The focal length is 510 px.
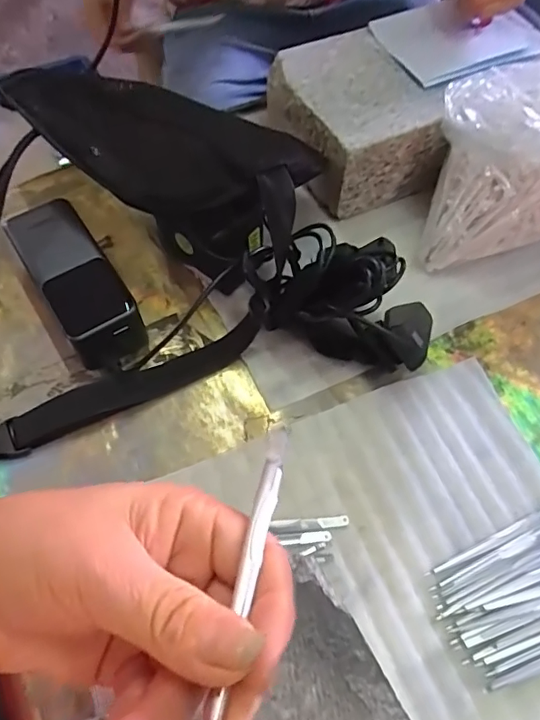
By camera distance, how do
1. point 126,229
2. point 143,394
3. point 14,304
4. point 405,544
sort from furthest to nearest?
point 126,229, point 14,304, point 143,394, point 405,544

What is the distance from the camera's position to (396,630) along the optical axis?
1.009 feet

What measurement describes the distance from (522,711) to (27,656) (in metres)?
0.268

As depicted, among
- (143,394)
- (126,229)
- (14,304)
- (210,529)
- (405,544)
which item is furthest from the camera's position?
(126,229)

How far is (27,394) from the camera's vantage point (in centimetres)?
37.8

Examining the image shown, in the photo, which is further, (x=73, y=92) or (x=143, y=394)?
(x=73, y=92)

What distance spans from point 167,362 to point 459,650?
0.880 ft

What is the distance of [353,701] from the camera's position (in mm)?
244

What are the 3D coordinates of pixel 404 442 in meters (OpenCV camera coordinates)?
(0.094, 0.058, 0.358)

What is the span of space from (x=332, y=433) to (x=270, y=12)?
63.4 centimetres

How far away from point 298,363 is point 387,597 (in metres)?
0.171

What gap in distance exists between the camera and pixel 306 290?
351 millimetres

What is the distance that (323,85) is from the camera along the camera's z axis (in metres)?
0.434

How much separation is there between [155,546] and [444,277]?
0.342m

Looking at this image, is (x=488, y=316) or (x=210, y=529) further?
(x=488, y=316)

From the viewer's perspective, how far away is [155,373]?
15.08 inches

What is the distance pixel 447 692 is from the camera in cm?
29.1

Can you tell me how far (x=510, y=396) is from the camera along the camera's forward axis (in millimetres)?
386

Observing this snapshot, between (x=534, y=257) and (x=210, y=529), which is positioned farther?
(x=534, y=257)

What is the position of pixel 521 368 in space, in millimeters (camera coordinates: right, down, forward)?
(195, 7, 397)

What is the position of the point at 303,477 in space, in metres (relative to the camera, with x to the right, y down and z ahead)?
(0.023, 0.081, 0.351)

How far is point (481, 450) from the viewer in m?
0.363

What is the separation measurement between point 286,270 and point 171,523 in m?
0.239
